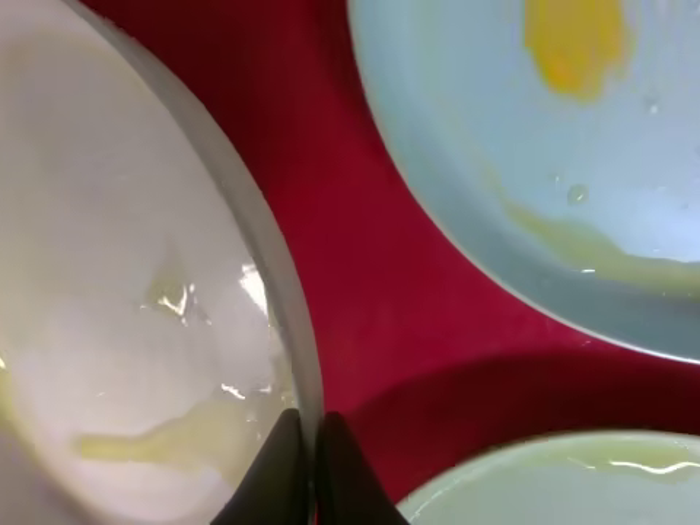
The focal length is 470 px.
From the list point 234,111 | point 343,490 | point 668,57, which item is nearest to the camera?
point 343,490

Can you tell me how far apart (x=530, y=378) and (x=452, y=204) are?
0.202 ft

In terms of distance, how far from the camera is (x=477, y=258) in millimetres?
128

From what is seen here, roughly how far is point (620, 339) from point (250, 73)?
0.128m

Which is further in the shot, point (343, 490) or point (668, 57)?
point (668, 57)

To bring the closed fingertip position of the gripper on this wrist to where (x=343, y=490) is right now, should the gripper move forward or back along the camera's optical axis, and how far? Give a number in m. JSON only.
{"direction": "back", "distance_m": 0.032}

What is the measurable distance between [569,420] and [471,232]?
0.069 metres

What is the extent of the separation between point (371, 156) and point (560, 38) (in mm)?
57

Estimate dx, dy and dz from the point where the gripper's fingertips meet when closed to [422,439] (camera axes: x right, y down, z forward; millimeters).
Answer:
(32, 25, 66)

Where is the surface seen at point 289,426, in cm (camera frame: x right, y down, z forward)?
(-1.1, 2.9, 8.2)

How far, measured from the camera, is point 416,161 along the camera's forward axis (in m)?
0.126

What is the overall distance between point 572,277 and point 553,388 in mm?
37

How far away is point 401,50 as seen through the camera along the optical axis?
12.3 centimetres

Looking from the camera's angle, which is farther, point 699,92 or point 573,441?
point 573,441

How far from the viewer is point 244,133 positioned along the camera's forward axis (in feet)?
0.485

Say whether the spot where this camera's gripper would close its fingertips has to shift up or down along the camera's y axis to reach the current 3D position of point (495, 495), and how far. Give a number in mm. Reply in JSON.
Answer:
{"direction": "down", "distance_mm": 41}

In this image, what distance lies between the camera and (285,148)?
0.482 feet

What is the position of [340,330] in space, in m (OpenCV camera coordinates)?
(-0.003, 0.022, 0.157)

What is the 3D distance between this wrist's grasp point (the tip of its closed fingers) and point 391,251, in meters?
0.069

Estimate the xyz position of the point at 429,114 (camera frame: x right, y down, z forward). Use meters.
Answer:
(0.021, -0.039, 0.128)

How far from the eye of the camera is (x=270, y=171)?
14.9 centimetres

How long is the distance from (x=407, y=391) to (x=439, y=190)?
2.71 inches

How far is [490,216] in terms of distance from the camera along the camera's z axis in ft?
0.435

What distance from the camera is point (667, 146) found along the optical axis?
0.419 feet

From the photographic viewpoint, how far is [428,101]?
0.127 metres

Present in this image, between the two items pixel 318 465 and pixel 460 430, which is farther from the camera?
pixel 460 430

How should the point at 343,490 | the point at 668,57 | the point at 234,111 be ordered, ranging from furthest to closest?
the point at 234,111 → the point at 668,57 → the point at 343,490
